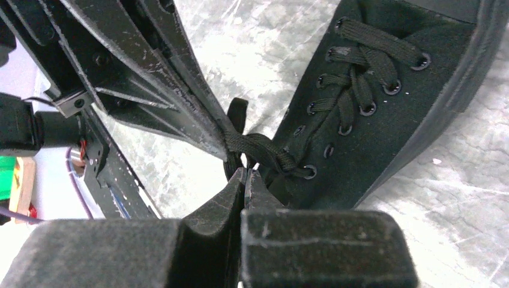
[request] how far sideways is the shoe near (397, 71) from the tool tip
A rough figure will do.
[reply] 3 inches to the right
